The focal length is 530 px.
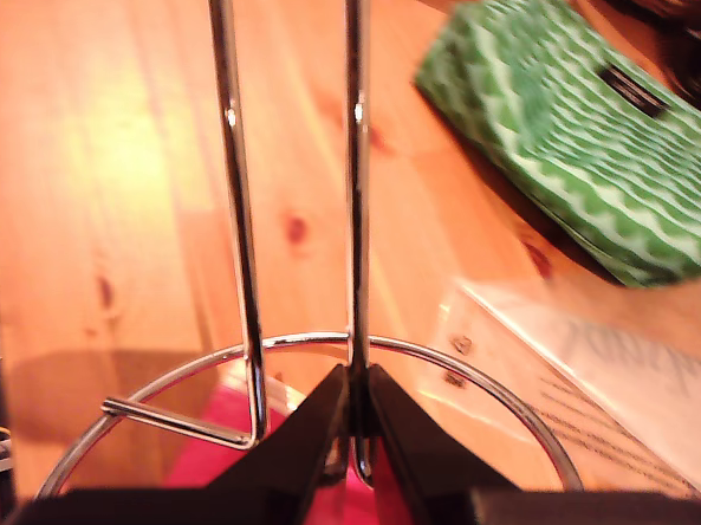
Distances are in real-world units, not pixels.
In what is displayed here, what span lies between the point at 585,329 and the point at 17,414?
0.279 meters

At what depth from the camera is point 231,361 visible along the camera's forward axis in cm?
24.2

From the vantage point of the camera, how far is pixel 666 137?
349 mm

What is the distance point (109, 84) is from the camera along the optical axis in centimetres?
29.9

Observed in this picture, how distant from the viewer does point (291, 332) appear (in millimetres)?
258

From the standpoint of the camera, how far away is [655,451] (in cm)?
27.4

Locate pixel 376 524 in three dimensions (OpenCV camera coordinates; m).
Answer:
(0.011, 0.111, 0.226)

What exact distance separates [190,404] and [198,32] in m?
0.229

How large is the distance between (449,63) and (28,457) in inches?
11.61

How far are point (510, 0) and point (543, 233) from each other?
16.6 cm

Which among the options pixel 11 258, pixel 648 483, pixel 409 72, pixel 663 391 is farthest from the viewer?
pixel 409 72

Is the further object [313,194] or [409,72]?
[409,72]

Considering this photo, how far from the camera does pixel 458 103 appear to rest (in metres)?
0.327

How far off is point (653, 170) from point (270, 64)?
0.776ft

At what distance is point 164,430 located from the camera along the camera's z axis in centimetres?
22.5

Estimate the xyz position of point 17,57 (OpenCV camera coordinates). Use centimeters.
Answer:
(-18.1, -11.2, 29.3)

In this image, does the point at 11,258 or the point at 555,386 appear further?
the point at 555,386

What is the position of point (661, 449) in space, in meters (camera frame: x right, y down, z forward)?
(0.160, 0.096, 0.275)

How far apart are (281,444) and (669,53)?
0.473 m

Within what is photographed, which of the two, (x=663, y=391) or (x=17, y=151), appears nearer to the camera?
(x=17, y=151)

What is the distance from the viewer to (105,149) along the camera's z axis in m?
0.280

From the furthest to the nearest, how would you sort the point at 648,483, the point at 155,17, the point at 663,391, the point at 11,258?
the point at 155,17 > the point at 663,391 > the point at 648,483 > the point at 11,258

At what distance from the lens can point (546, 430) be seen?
25.8 cm
